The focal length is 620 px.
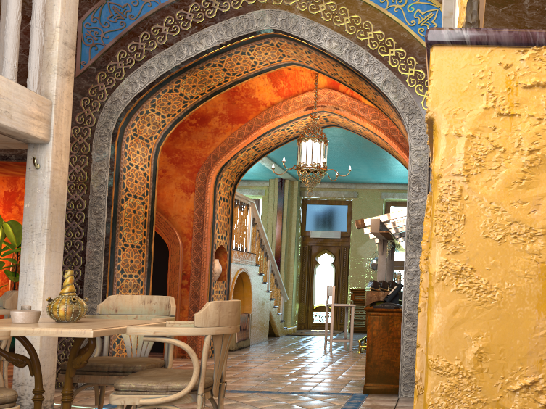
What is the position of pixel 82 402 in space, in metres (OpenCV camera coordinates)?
(-1.94, 2.11, 7.11)

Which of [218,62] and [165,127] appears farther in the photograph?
[165,127]

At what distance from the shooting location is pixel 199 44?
26.9 ft

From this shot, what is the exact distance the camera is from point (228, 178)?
39.5ft

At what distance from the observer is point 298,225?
1899 centimetres

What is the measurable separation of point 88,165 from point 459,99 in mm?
7321

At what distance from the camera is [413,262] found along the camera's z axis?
7147 millimetres

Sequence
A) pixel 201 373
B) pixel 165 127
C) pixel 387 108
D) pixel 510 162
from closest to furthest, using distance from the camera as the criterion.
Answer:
pixel 510 162 → pixel 201 373 → pixel 387 108 → pixel 165 127

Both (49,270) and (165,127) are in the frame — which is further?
(165,127)

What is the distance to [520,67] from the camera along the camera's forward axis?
1.60 m

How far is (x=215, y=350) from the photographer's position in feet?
13.6

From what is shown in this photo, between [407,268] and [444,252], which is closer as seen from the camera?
[444,252]

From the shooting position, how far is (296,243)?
18858mm

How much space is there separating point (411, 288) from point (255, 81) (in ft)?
18.1

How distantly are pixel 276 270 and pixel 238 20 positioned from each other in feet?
27.6

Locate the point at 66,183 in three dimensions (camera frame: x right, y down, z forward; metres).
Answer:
(-1.80, -0.16, 6.34)

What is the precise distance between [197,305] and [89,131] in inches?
152

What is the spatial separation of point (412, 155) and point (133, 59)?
12.0ft

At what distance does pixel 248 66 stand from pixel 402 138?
10.3 feet

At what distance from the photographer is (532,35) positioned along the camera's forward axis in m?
1.59

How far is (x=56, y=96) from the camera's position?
6.23 meters

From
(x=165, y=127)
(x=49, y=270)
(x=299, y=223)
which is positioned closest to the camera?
(x=49, y=270)

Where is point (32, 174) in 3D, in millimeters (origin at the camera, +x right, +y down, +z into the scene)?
(-2006, -228, 6162)
